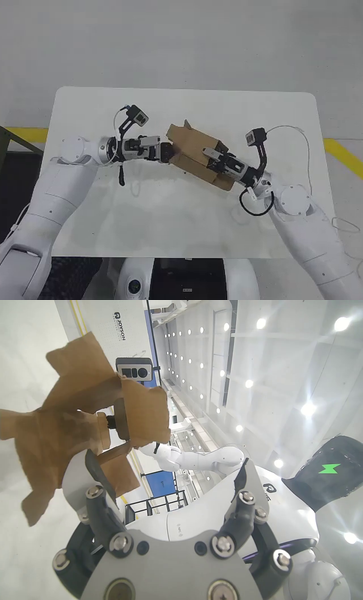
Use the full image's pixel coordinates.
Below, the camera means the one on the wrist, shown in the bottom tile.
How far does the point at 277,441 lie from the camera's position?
3.988 m

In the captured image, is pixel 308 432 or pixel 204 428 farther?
pixel 204 428

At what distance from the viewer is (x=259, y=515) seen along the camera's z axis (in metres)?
0.075

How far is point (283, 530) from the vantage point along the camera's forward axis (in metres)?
0.323

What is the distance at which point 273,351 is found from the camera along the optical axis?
10.844 feet

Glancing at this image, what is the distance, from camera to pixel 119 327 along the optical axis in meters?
2.131

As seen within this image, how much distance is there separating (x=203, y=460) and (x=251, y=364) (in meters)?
4.798

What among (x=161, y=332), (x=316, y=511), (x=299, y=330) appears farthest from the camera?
(x=161, y=332)

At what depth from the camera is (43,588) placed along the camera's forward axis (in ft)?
0.574

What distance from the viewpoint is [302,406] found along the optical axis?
318.0 cm

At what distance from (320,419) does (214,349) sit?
4100mm

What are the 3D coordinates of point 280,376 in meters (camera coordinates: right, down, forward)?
(2.807, -1.988, 3.389)

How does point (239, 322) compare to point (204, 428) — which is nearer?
point (239, 322)

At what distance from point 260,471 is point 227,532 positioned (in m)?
0.479

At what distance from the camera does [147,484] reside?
13.594 feet

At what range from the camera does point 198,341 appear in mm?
5463

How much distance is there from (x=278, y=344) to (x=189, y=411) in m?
4.548

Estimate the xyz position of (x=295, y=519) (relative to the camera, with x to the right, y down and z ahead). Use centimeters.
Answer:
(31.8, 17.3, 33.1)

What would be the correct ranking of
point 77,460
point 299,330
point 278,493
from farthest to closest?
point 299,330
point 278,493
point 77,460

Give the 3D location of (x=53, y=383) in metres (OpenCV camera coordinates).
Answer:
(-0.302, -0.176, 0.321)

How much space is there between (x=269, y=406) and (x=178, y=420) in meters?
4.107

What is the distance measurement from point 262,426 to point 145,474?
4090mm

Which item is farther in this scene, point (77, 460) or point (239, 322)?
point (239, 322)
